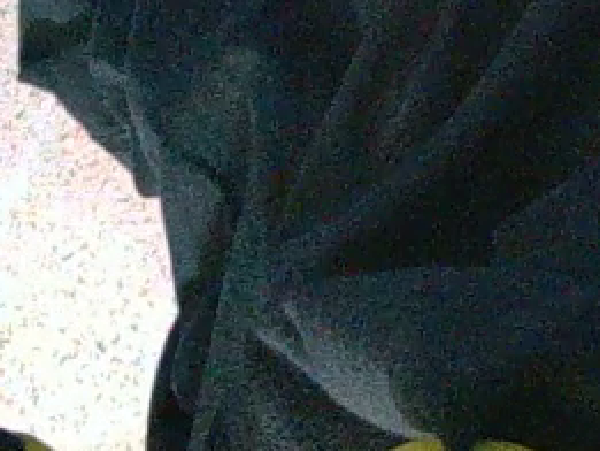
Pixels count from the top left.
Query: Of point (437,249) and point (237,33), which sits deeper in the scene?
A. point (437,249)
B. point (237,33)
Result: B. point (237,33)
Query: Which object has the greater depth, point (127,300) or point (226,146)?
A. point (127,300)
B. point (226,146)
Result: A. point (127,300)
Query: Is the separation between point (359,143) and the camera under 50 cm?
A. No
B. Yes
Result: B. Yes
